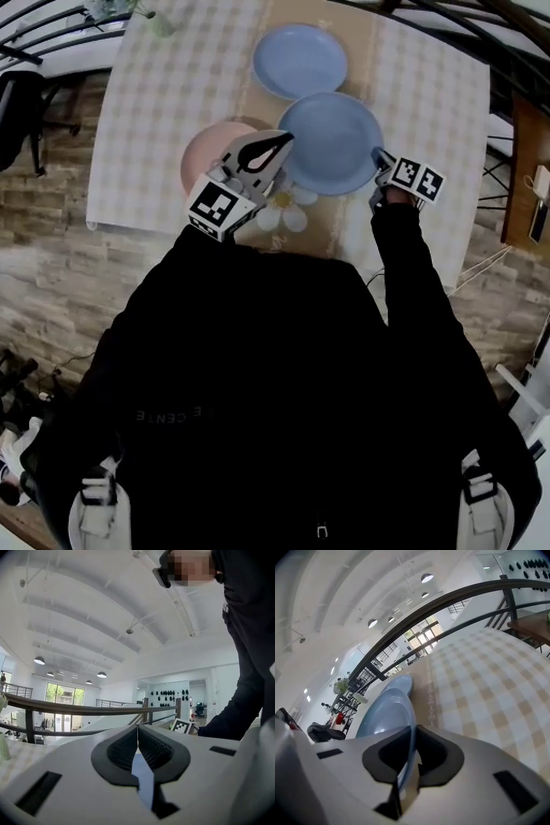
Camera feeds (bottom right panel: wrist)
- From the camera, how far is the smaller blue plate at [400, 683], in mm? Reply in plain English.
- Approximately 436 millimeters.
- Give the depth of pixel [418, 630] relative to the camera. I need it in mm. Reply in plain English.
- It's roughly 6683 millimeters from the lens.
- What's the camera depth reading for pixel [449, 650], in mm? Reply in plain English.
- 392 millimeters or so.
